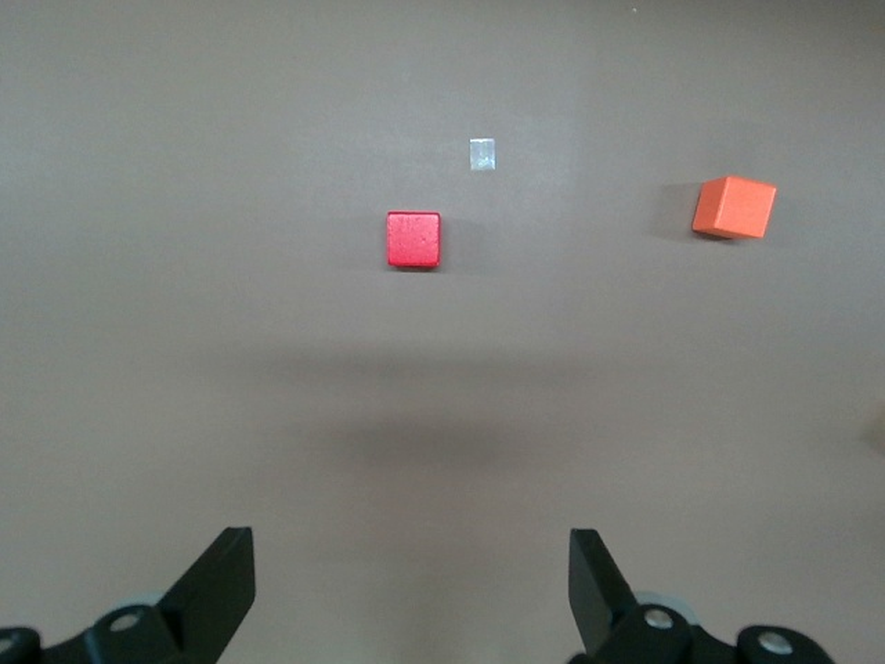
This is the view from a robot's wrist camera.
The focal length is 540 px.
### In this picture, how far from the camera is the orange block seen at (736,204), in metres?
0.487 metres

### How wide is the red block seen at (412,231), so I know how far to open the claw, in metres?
0.047 metres

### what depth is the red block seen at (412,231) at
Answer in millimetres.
489 millimetres

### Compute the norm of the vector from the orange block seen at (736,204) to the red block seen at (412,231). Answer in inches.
11.7 inches

